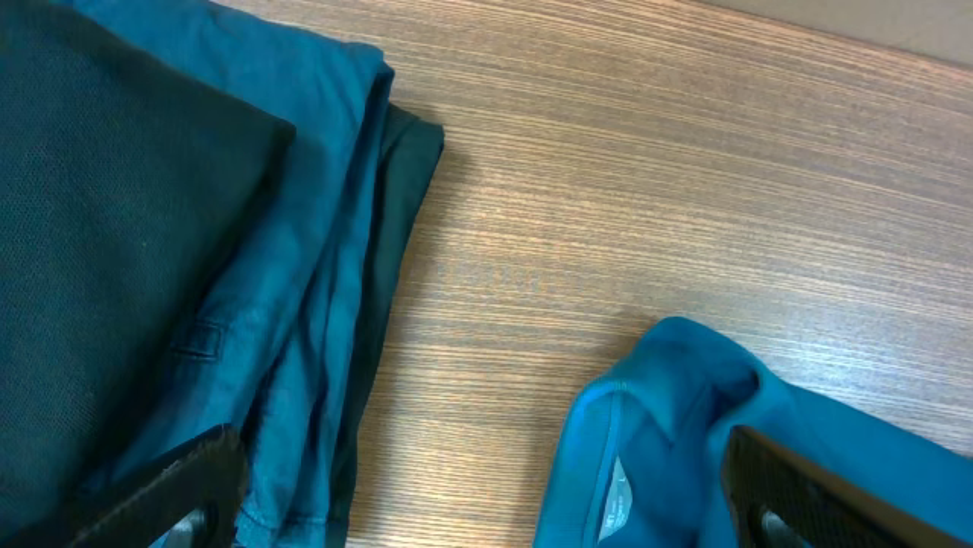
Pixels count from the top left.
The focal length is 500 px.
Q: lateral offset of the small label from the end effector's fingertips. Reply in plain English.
Approximately 7.2 centimeters right.
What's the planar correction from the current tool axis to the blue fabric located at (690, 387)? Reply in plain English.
It's 10.8 centimeters right and 9.5 centimeters down in the gripper's frame.
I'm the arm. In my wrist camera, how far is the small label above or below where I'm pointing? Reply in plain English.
Around 14.7 centimeters down, I think.
